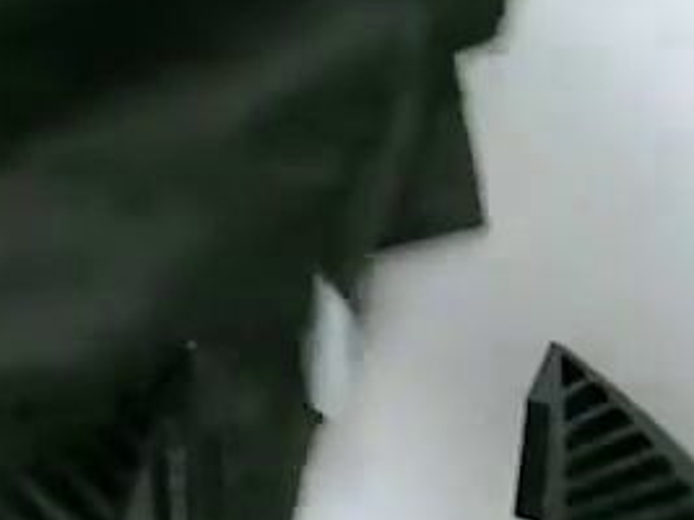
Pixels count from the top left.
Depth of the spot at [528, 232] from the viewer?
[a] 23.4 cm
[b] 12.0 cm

a

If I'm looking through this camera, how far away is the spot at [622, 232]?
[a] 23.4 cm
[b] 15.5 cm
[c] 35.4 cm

a

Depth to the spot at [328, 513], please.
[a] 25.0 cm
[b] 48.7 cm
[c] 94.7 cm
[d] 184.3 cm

a

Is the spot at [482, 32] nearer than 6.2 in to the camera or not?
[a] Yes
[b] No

b

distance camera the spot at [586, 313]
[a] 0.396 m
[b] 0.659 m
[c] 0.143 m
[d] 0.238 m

d

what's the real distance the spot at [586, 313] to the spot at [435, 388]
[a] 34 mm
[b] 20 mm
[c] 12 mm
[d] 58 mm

a

